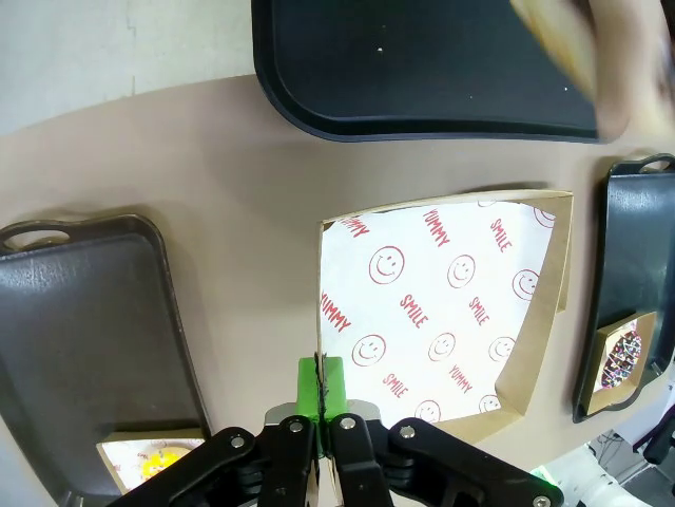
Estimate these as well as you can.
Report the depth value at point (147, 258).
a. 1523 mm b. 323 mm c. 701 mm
b
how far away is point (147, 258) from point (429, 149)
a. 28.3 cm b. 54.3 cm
a
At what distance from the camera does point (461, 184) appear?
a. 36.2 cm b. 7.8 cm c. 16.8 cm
a
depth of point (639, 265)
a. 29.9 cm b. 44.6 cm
b
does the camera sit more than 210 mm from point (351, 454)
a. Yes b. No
b
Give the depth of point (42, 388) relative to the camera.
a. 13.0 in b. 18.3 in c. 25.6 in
a
